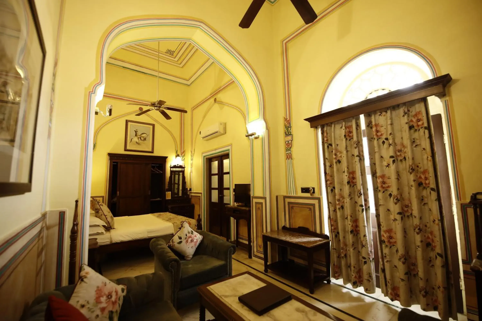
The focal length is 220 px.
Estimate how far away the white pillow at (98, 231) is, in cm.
312.7
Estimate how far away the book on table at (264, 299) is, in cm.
163.2
